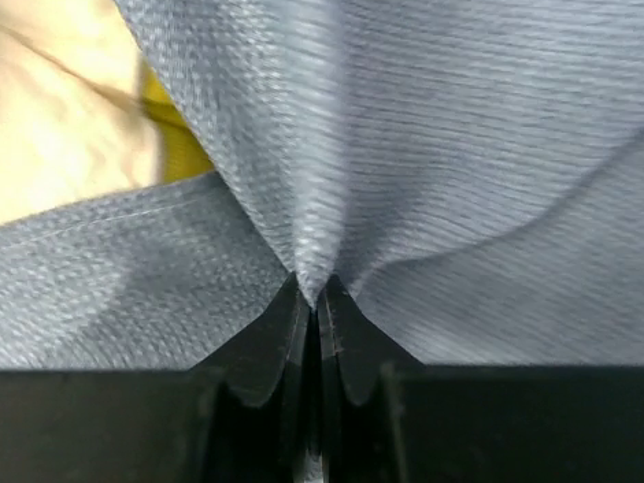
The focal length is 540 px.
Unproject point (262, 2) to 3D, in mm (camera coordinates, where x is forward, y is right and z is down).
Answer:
(123, -14, -56)

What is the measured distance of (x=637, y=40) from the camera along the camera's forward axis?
13.9 cm

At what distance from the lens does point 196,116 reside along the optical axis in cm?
13.2

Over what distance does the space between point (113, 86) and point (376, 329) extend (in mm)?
98

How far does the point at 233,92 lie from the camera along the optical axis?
0.13 metres

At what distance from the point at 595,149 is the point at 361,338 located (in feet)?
0.32

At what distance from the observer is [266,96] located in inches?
5.14

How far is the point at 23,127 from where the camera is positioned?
144 millimetres

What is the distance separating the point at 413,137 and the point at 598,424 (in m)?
0.12

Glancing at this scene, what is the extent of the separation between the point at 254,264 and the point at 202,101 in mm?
46

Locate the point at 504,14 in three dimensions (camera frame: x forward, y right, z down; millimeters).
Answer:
(138, 48, -60)

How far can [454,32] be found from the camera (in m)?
0.14

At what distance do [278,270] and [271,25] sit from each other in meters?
0.07

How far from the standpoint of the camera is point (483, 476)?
30 mm

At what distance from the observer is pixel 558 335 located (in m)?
0.16

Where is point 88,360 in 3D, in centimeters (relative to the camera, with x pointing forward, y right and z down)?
(14.7, -6.3, 3.2)

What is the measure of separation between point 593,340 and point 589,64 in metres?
0.08

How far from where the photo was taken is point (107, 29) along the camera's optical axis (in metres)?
0.14
